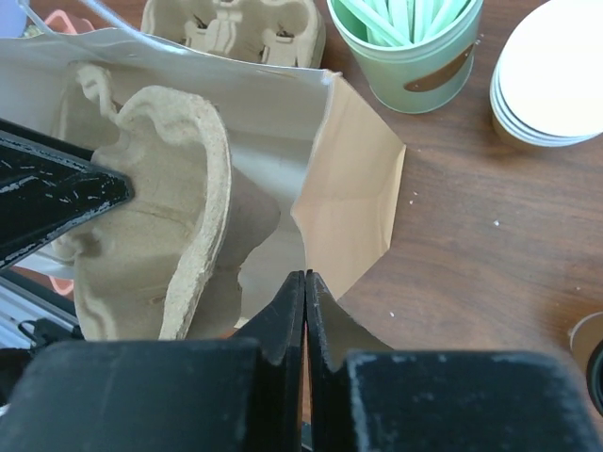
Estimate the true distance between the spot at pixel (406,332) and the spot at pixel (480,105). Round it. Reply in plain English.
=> The real-world distance between the spot at pixel (406,332) and the spot at pixel (480,105) is approximately 10 inches.
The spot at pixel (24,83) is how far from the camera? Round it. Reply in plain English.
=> From the viewpoint of this photo, the spot at pixel (24,83) is 9 inches away.
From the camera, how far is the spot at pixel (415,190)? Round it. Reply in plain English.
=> The spot at pixel (415,190) lies at roughly 15 inches from the camera.
